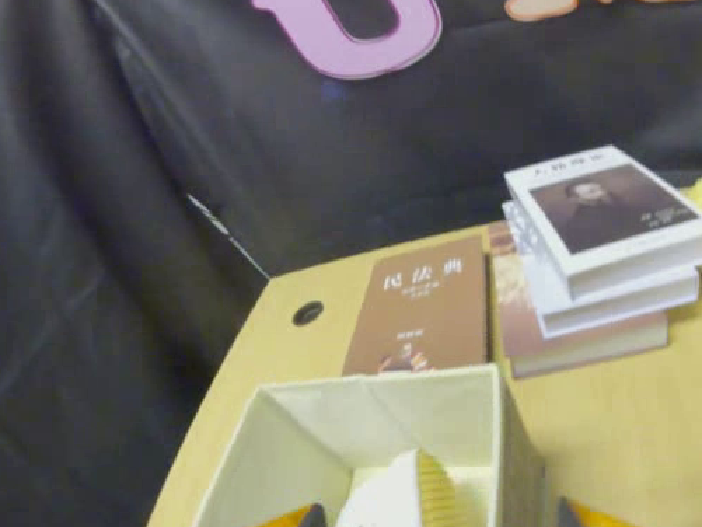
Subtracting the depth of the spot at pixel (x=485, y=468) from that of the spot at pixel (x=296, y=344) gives 34.7 cm.
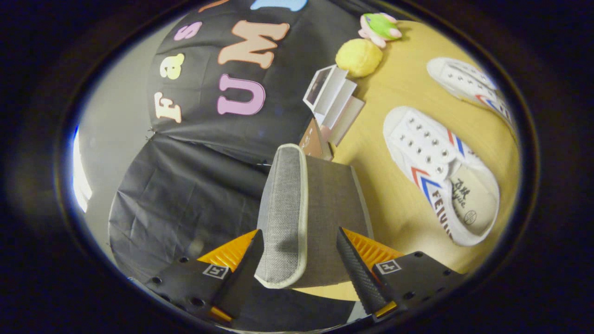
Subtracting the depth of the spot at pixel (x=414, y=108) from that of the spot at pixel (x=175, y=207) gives 51.7 cm.
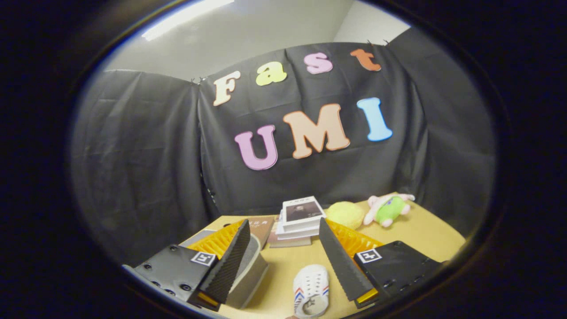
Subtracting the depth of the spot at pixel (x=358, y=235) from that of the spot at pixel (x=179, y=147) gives 75.5 cm.
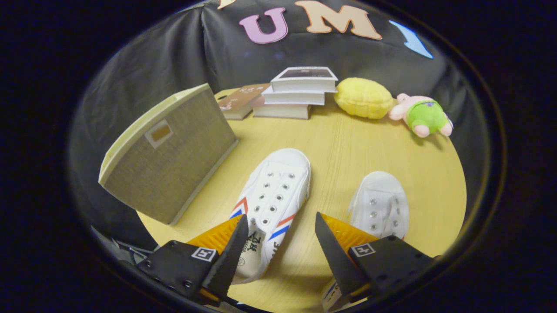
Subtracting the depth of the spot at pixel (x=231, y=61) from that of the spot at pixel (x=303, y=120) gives -26.7 cm.
